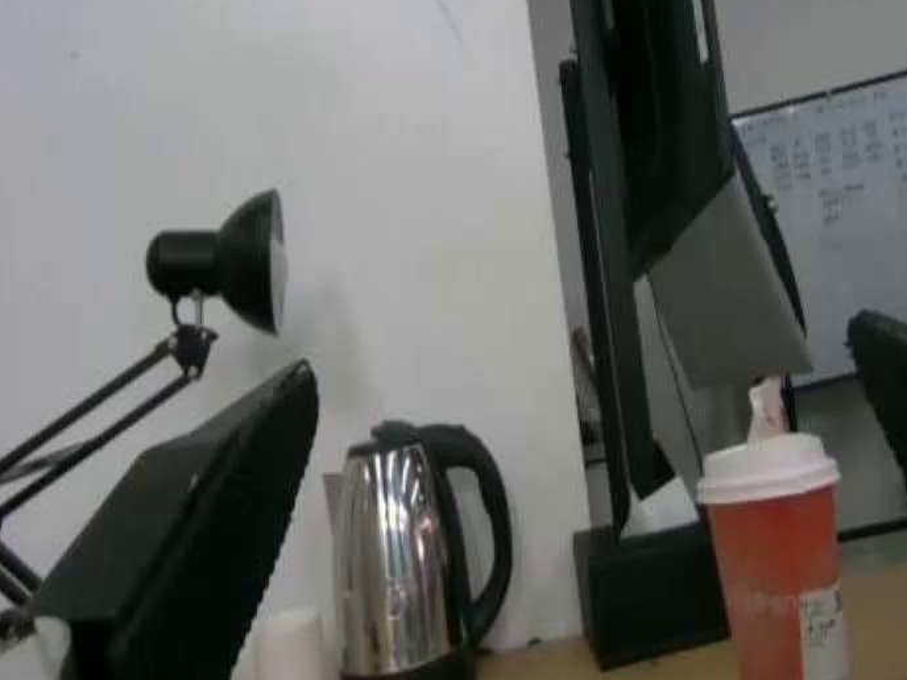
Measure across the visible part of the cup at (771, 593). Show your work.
Physical span ≈ 6.7 cm
Endpoints: (723, 596), (839, 589)
Span in the image = √((839 − 723)² + (596 − 589)²) = 116 px
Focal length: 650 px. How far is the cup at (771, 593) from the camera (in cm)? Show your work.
Distance = focal length × physical span / span in the image = 650 × 6.7 / 116 = 37.5 cm
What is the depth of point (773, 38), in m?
3.237
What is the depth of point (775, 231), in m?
2.015
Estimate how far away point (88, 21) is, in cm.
91.1
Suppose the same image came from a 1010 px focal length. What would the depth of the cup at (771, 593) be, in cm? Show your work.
Distance = focal length × physical span / span in the image = 1010 × 6.7 / 116 = 58.3 cm
